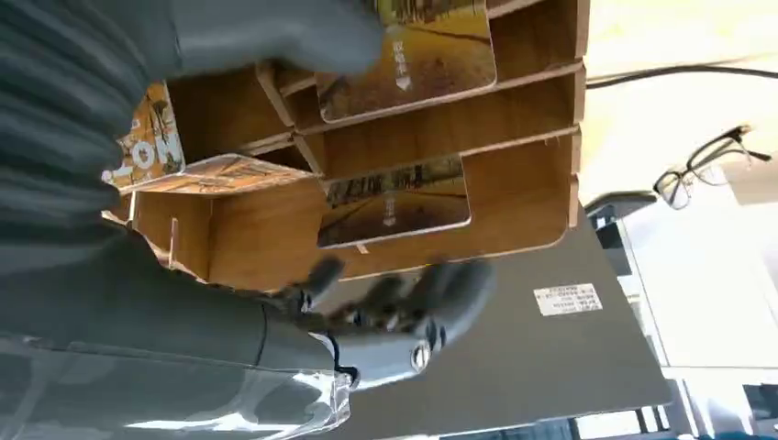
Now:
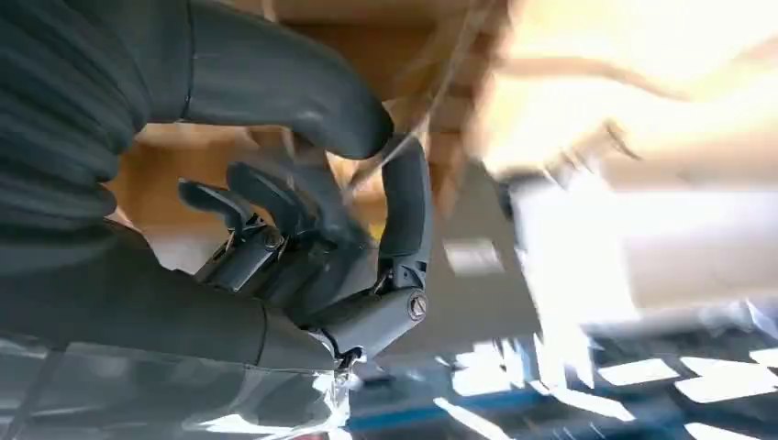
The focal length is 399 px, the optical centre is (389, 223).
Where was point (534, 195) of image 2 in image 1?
[642, 216]
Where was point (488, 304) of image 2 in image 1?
[587, 350]
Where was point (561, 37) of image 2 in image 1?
[649, 40]
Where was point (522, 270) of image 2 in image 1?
[628, 309]
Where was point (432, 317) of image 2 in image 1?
[519, 365]
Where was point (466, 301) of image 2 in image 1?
[559, 346]
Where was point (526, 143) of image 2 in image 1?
[623, 160]
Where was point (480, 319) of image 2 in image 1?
[577, 368]
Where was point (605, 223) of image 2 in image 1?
[740, 247]
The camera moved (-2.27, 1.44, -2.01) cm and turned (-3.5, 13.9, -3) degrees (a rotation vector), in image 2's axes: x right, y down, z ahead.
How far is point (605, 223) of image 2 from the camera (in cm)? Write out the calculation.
In image 1: (740, 247)
Lens distortion: small
Corrected for the turn = (740, 247) rotated by (3.5, -13.9, 3) degrees = (595, 234)
Disparity in y = 234 - 223 = 11 px
Pixels from centre = 234 - 223 = 11 px
Depth = (focal length * move down - pixels from centre * move ahead) / disparity = (399 * 1.44 - 11 * (-2.01)) / 11 = (574.56 - (-22.11)) / 11 = 596.67 / 11 = 54.2 cm
